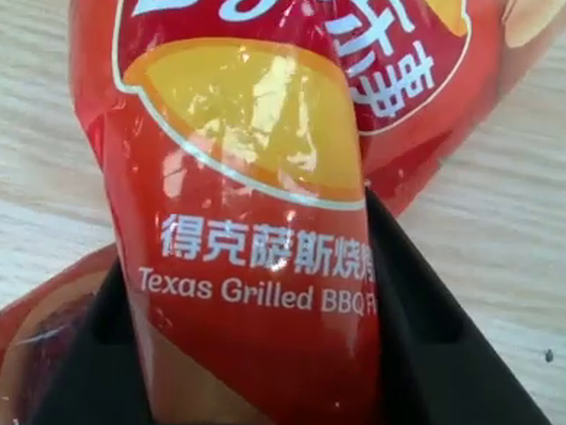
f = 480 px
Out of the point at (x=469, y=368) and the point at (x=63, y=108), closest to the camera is the point at (x=469, y=368).
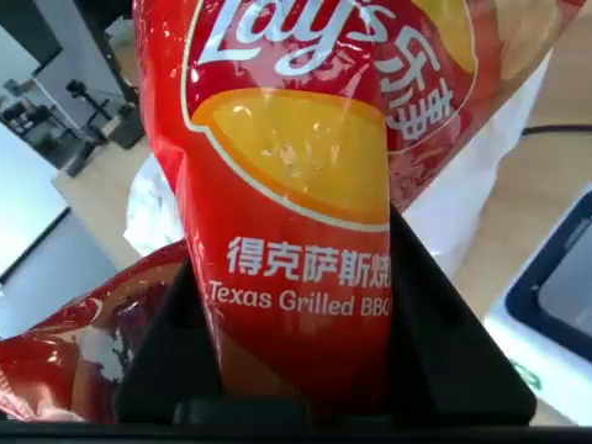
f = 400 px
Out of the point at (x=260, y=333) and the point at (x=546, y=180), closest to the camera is the point at (x=260, y=333).
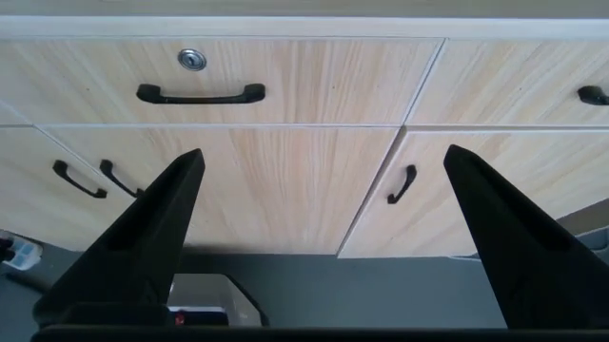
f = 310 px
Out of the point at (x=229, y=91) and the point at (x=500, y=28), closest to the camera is the point at (x=500, y=28).
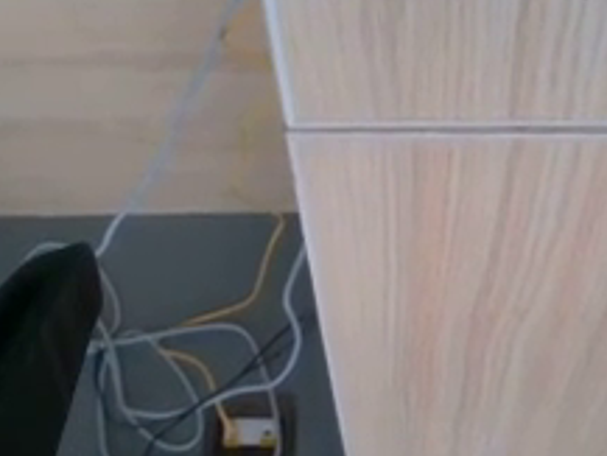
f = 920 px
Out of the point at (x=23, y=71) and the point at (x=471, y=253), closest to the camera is the point at (x=471, y=253).
